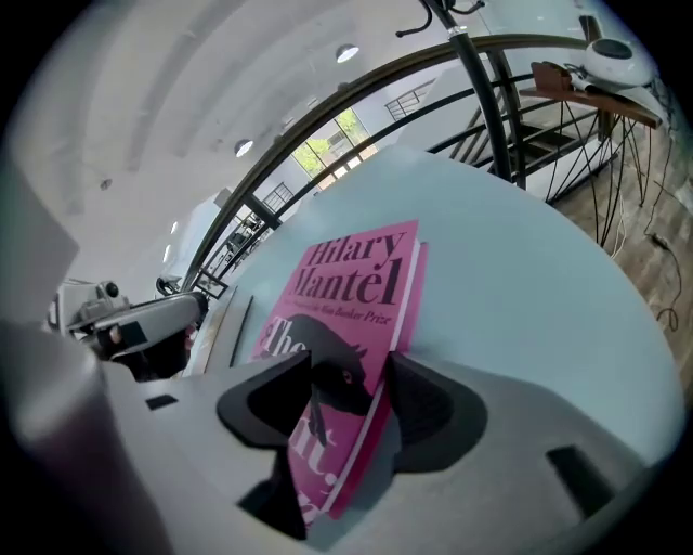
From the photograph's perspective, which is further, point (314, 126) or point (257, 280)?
point (314, 126)

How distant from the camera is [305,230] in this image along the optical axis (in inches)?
16.34

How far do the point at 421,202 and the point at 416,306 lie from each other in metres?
0.149

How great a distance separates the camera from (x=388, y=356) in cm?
9.8

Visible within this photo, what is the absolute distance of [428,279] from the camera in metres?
0.130

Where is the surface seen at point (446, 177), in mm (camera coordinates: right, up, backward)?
(141, 136, -194)

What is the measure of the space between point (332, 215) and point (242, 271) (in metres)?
0.567

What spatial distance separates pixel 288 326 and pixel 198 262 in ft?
4.247

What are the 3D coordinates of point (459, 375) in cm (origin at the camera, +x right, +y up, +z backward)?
(5.1, -4.8, -5.9)

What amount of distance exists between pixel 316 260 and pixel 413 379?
0.487 feet

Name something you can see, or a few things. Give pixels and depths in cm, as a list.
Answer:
- pink book (352, 276): 14.1 cm

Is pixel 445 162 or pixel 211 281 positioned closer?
pixel 445 162

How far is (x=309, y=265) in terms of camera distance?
0.187 meters

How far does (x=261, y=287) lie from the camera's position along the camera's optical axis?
0.373 m

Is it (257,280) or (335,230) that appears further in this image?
(257,280)

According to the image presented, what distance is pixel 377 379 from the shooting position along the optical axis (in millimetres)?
94

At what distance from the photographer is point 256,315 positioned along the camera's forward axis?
11.79 inches

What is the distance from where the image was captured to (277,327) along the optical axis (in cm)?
15.5
